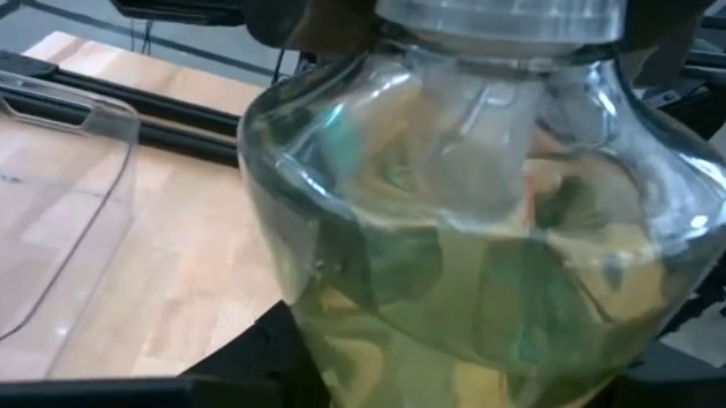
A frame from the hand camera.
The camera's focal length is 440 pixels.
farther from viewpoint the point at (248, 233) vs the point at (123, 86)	The point at (123, 86).
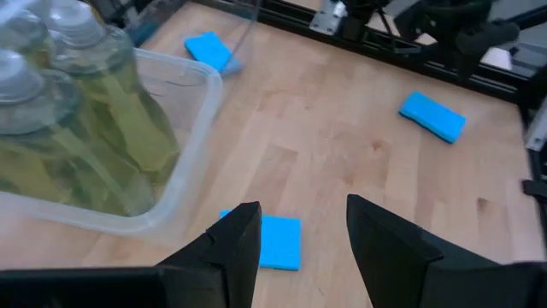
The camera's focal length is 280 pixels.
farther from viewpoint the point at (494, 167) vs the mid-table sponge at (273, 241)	The point at (494, 167).
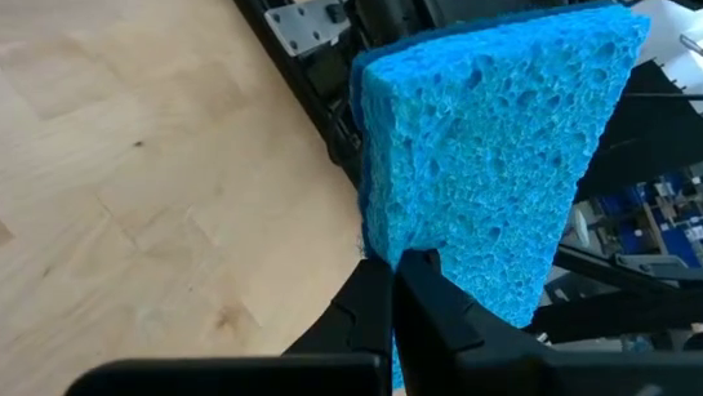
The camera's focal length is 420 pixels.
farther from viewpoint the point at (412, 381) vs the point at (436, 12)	The point at (436, 12).
